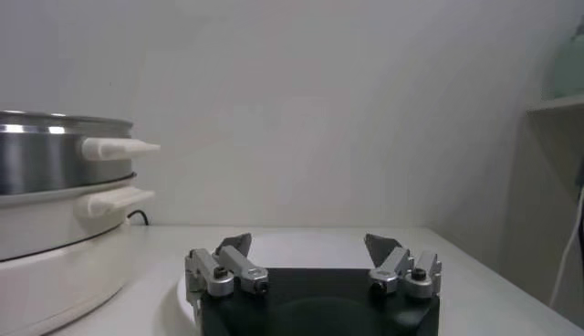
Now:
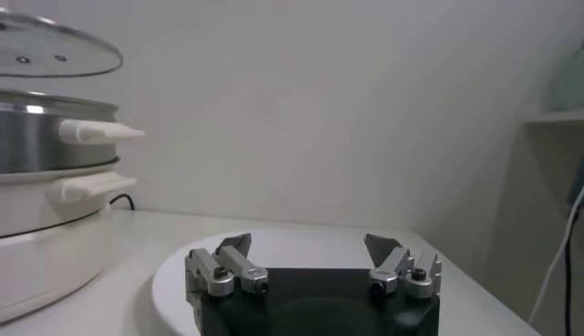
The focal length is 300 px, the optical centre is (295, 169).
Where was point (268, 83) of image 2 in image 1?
[271, 92]
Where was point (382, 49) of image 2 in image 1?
[380, 51]
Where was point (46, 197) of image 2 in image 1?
[73, 213]
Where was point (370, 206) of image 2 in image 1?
[379, 205]
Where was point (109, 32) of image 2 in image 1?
[115, 54]
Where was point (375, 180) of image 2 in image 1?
[383, 178]
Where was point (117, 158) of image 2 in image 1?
[133, 173]
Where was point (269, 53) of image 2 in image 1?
[270, 63]
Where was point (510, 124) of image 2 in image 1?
[511, 114]
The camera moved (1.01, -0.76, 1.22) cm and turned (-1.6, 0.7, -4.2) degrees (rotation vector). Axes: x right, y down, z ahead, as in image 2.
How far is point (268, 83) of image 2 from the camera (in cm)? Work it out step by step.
Match in image 1: (271, 92)
Lens distortion: small
Corrected for the turn = (271, 92) rotated by (1.6, -0.7, 4.2) degrees = (273, 81)
Parallax in x = 273 − 268 = 5 px, too small to triangulate
Depth by eye ≈ 64.1 cm
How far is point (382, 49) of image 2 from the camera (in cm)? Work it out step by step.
Match in image 1: (380, 51)
Lens distortion: small
Corrected for the turn = (380, 51) rotated by (1.6, -0.7, 4.2) degrees = (386, 48)
Parallax in x = 386 − 382 = 4 px, too small to triangulate
Depth by eye ≈ 62.7 cm
